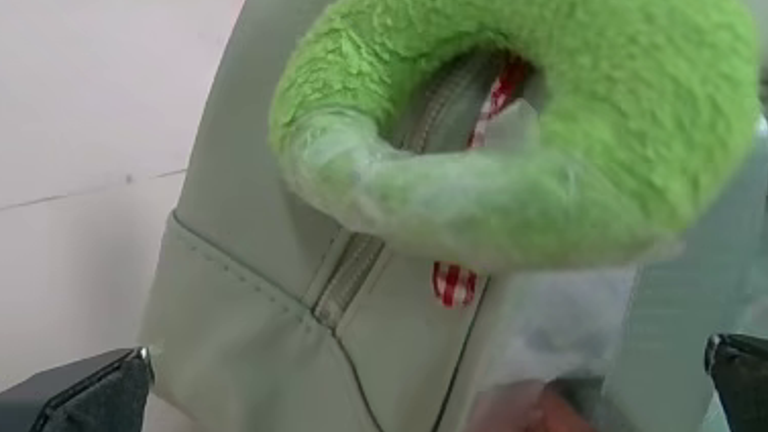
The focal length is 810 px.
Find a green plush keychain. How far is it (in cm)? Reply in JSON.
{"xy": [642, 45], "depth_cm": 10.0}
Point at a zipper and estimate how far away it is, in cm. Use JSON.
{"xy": [331, 300], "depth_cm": 15.1}
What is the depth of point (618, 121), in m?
0.100
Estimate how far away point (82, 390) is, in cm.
8.3
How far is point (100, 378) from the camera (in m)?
0.088
